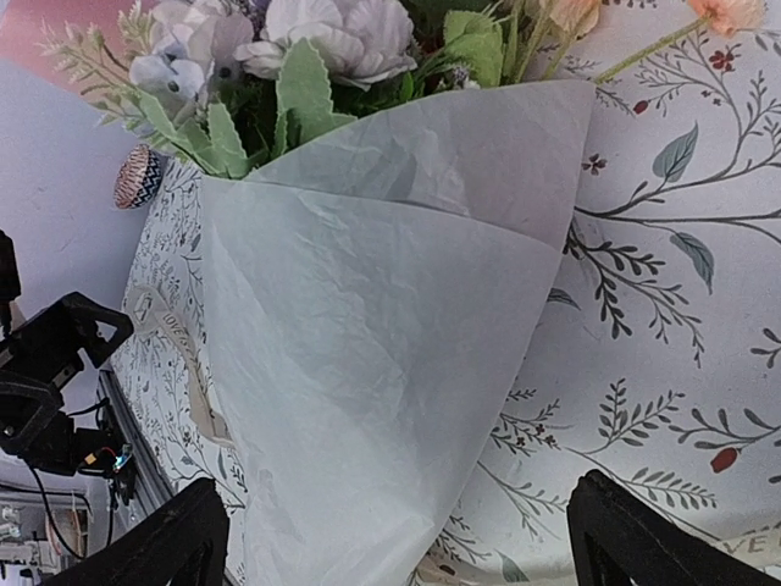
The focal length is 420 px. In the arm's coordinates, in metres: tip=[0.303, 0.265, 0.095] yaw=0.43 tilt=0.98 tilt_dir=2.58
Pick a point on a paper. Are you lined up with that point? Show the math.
Paper: at (372, 318)
Where the gripper would land if lowered straight down: (529, 465)
Error right in the picture ≈ -0.014 m
Error up in the picture ≈ 0.051 m
Picture right, in the arm's axes = (cos(yaw), sin(yaw)) = (cos(0.43), sin(0.43)) = (0.909, 0.417)
Picture up, in the arm's axes = (-sin(yaw), cos(yaw)) = (-0.417, 0.909)
Move = error right × picture right + error up × picture up = -0.014 × (0.909, 0.417) + 0.051 × (-0.417, 0.909) = (-0.034, 0.041) m
New position = tip + move = (0.303, 0.265) + (-0.034, 0.041) = (0.269, 0.306) m
Length of the move = √((-0.034)² + 0.041²) = 0.053 m
Lined up (within 0.02 m)? 0.053 ≥ 0.02, so no
